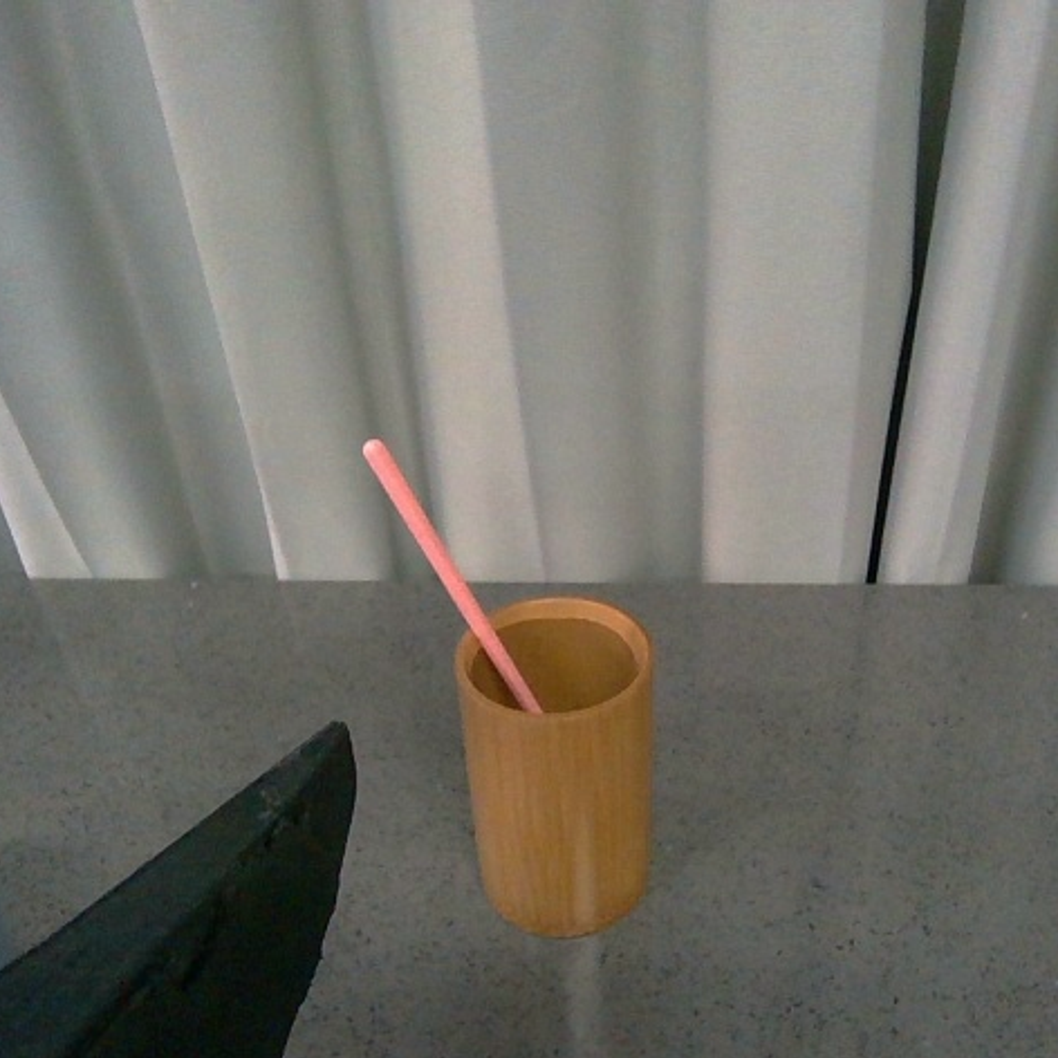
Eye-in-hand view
Depth reading at the holder at (559,785) (inches)? A rough figure will do. Answer: I'd estimate 13 in.
Width across the holder at (559,785), please. Give it in inches. A rough figure will do. Answer: Around 3 in across.
real length of the holder at (559,785) (inches)? A rough figure will do. Answer: Maybe 6 in.
